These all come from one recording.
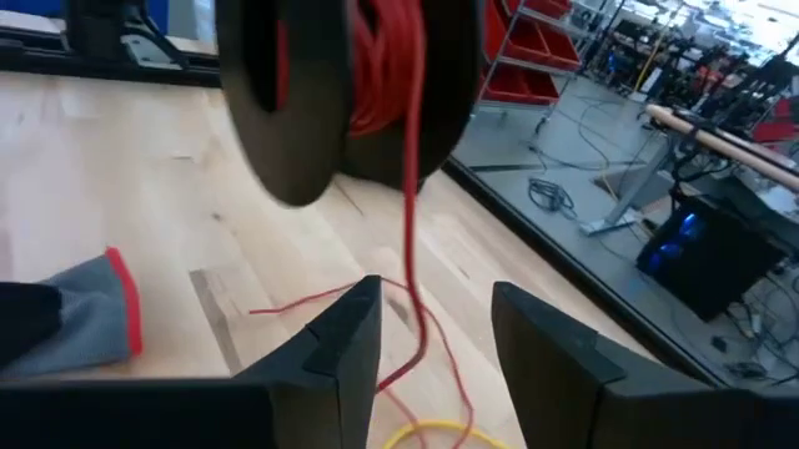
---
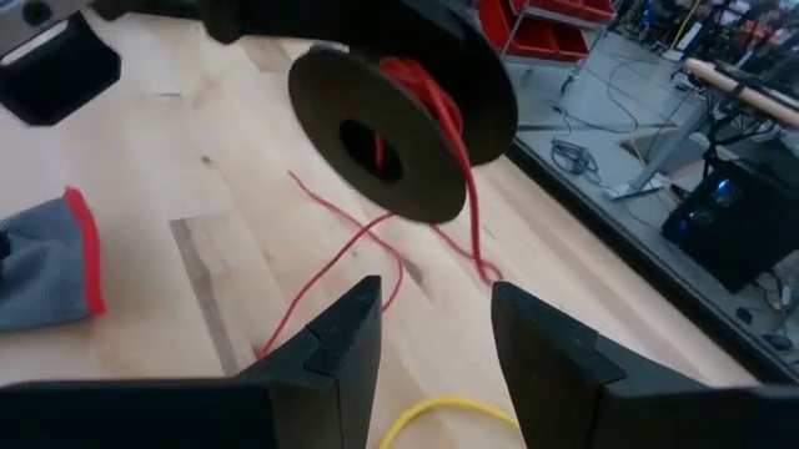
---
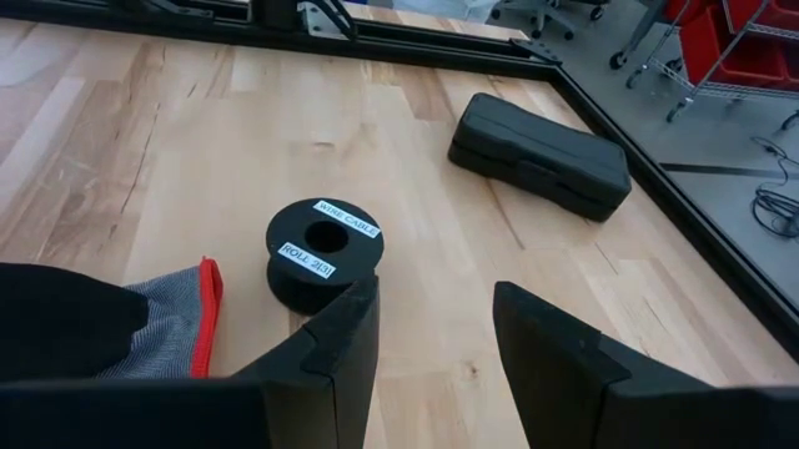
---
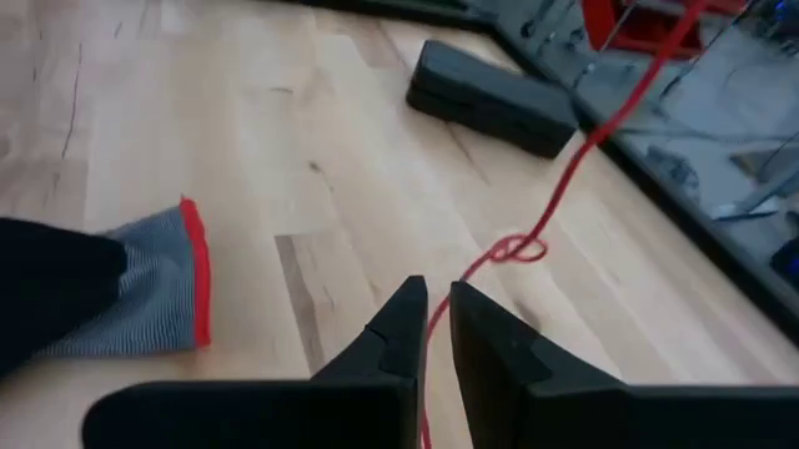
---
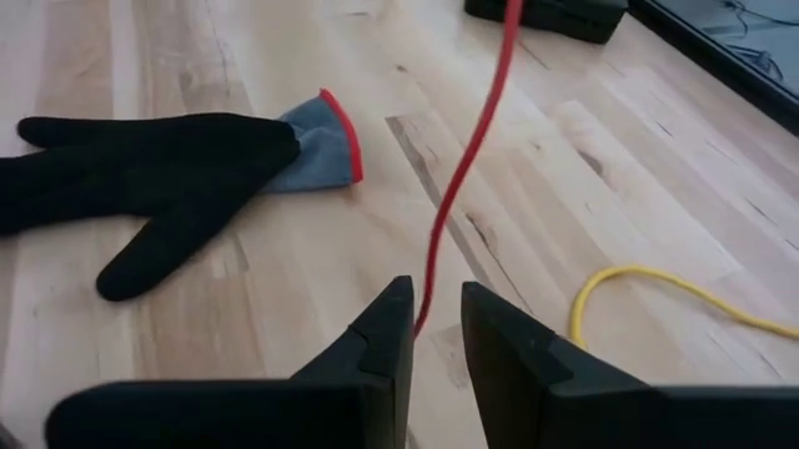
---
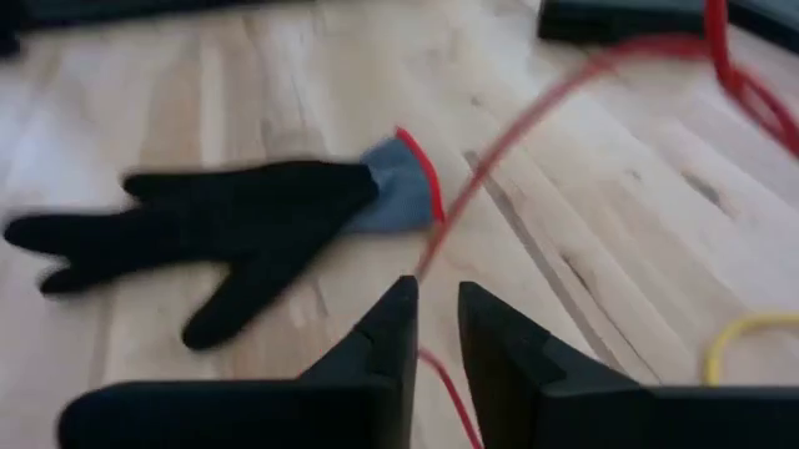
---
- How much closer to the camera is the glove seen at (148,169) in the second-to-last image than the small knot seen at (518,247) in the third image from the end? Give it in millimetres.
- 56mm
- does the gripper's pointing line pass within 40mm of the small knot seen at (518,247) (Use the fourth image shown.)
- No
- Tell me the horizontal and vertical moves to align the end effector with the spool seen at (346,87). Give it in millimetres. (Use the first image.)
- Left by 20mm; up by 54mm
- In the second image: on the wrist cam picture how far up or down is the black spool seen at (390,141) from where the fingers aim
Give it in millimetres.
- Up by 37mm
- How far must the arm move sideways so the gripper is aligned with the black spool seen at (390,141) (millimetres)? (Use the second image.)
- Left by 14mm
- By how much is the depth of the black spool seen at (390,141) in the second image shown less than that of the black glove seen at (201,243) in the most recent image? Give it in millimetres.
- 102mm
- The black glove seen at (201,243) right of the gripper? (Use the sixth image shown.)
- No
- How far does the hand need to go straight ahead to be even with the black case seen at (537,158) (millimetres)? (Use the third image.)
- Roughly 247mm
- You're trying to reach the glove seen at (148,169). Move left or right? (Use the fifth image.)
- Left
